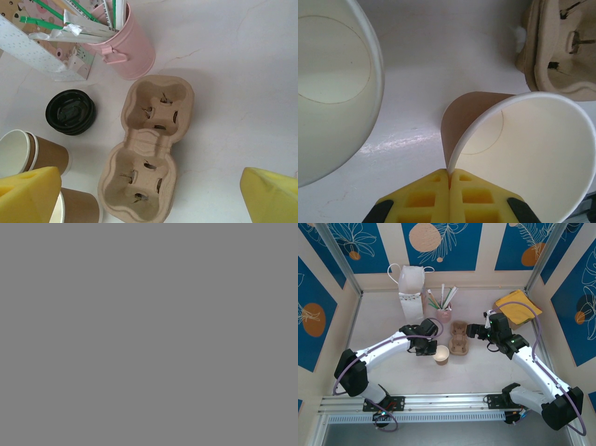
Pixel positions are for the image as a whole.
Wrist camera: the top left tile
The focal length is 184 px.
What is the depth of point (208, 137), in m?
0.283
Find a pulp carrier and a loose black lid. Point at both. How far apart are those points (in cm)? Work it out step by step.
Pulp carrier: pixel (149, 153), depth: about 25.2 cm
Loose black lid: pixel (71, 112), depth: about 37.8 cm
Offset across the image: about 17.1 cm
Depth offset = 37.8 - 25.2 = 12.6 cm
Distance = sqrt(offset across the image^2 + depth offset^2) = sqrt(17.1^2 + 12.6^2) = 21.2 cm
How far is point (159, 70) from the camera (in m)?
0.363
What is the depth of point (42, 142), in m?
0.312
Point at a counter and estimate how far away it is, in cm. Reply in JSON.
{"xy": [241, 69], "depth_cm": 30.0}
